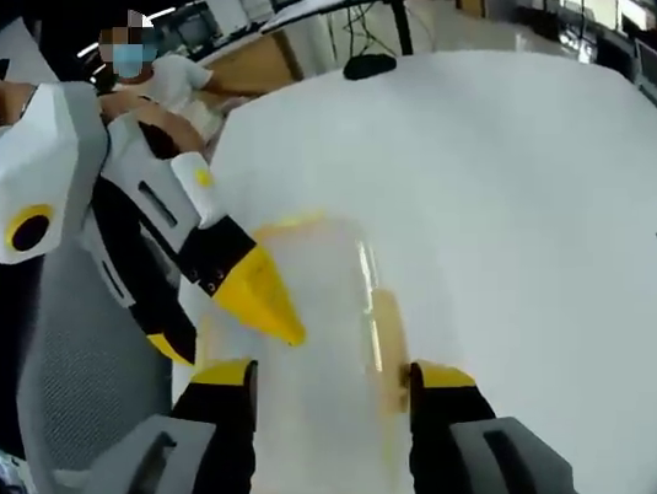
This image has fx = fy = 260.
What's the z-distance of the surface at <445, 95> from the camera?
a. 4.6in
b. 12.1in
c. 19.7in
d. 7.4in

b.

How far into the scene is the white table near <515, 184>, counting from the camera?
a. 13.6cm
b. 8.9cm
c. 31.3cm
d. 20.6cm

d.

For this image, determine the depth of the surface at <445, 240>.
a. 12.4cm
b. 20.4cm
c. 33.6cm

b.

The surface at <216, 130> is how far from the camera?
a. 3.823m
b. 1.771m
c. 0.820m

c.

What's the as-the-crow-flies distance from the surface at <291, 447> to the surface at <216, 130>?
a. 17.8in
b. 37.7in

b.

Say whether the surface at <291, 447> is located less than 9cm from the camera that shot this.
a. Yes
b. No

b.

